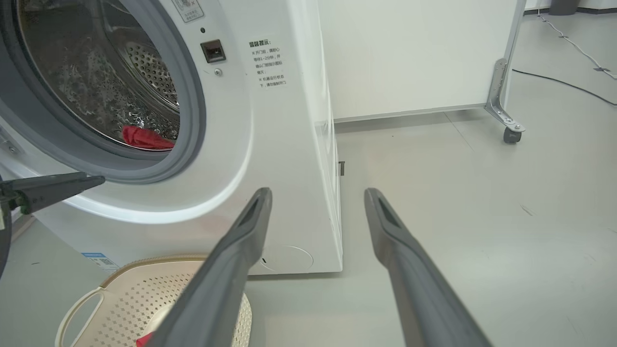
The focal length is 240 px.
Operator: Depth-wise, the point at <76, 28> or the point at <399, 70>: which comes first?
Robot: The point at <76, 28>, by the look of it.
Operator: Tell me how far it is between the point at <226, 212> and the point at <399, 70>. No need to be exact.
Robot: They're about 716 mm apart.
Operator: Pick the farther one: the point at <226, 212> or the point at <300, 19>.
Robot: I think the point at <226, 212>.
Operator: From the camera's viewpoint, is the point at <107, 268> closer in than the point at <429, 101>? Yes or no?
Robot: yes
